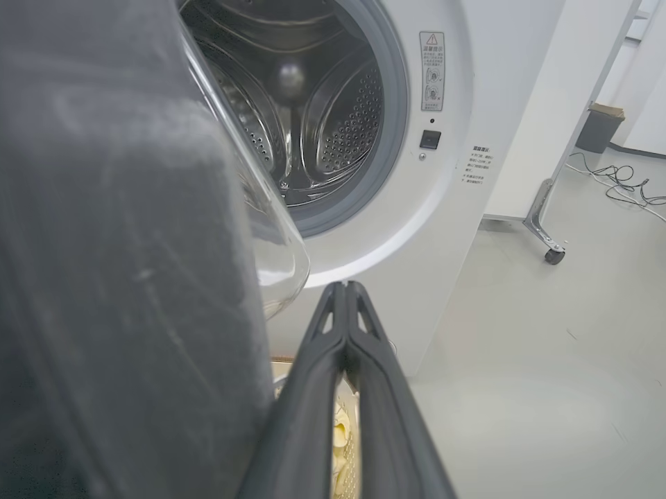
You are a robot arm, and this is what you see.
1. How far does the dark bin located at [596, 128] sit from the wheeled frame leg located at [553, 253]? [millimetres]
2340
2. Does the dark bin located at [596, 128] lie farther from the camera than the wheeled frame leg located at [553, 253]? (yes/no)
yes
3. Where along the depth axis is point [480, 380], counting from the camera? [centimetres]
70.3
